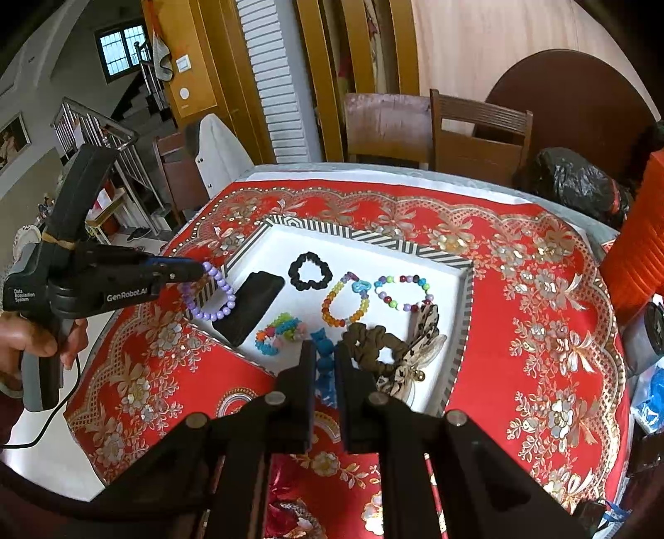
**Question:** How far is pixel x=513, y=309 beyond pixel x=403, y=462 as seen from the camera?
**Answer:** 227 millimeters.

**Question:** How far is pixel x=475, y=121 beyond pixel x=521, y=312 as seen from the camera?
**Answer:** 348 millimeters.

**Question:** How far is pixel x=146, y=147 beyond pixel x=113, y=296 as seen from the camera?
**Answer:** 2125 millimeters.

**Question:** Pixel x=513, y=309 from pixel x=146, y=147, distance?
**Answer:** 3554 millimeters.

